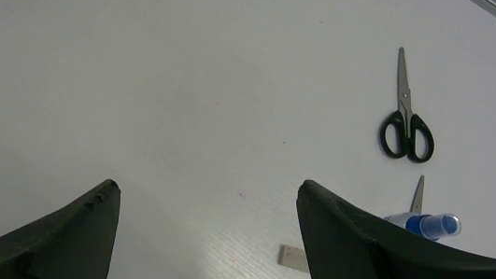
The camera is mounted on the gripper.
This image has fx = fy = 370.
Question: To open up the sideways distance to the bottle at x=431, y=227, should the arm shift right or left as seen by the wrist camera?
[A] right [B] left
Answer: [B] left

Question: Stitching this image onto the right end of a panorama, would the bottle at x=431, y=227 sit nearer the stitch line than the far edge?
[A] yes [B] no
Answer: [B] no

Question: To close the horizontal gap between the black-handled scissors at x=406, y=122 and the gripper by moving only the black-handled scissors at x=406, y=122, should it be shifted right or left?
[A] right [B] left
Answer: [B] left

